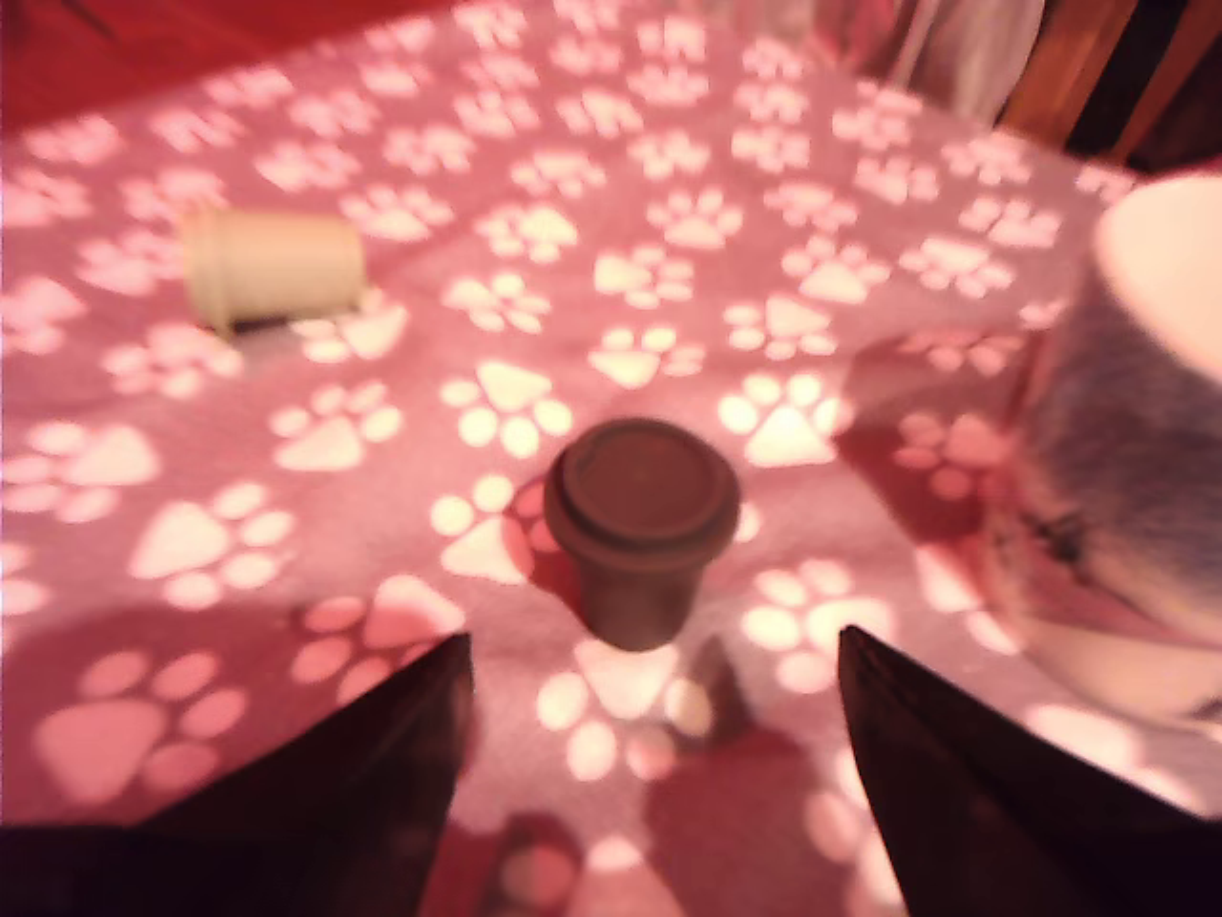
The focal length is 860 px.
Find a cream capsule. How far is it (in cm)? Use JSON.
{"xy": [273, 266], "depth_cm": 22.5}
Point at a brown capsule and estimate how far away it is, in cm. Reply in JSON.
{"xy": [640, 528], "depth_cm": 14.5}
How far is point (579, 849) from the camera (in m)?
0.147
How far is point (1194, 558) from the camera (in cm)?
13.9
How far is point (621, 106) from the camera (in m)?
0.347
